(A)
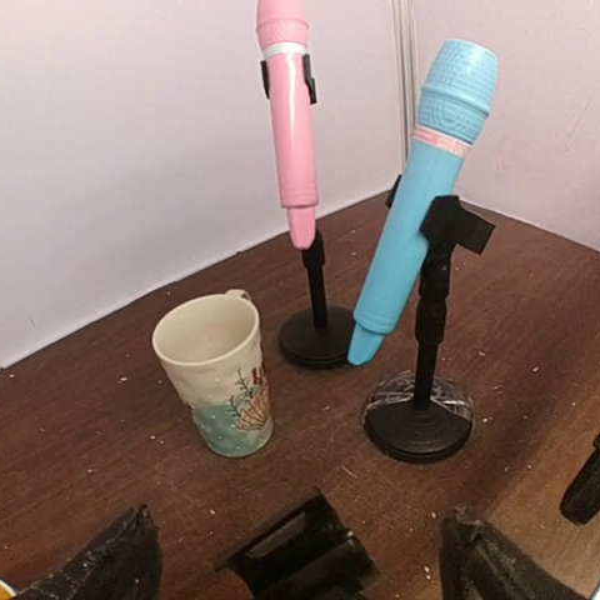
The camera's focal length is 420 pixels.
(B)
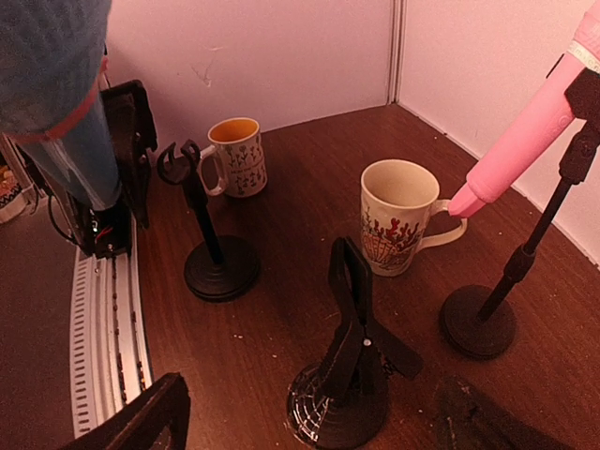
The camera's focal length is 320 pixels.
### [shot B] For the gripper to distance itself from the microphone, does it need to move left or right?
left

